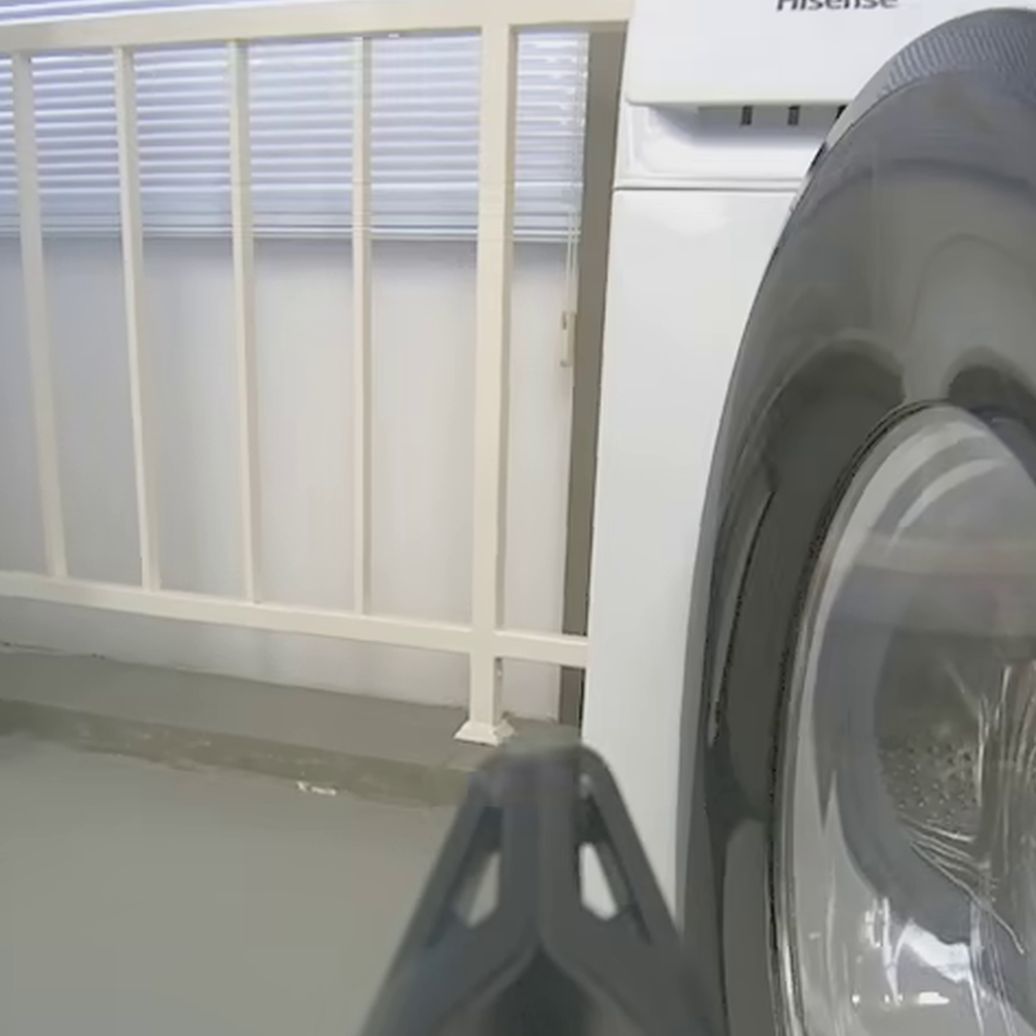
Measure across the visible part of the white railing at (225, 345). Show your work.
Physical span ~ 77.8 cm
Endpoints: (214, 9), (235, 625)
Span in the image = sqrt((235 - 214)**2 + (625 - 9)**2) = 616 px
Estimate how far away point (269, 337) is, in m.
1.413
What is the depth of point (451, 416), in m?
1.361
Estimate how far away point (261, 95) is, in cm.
134.3
